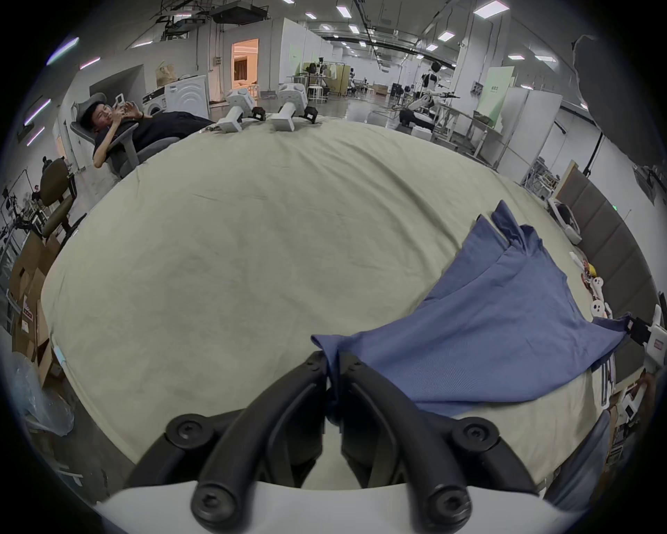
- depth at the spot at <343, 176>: 35.7 cm
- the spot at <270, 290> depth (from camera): 19.6 cm
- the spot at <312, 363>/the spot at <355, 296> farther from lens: The spot at <355, 296>
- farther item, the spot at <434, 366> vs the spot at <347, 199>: The spot at <347, 199>
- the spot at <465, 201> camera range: 38.8 cm
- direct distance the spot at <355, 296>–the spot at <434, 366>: 10.7 cm
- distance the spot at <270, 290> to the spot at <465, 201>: 46.6 cm
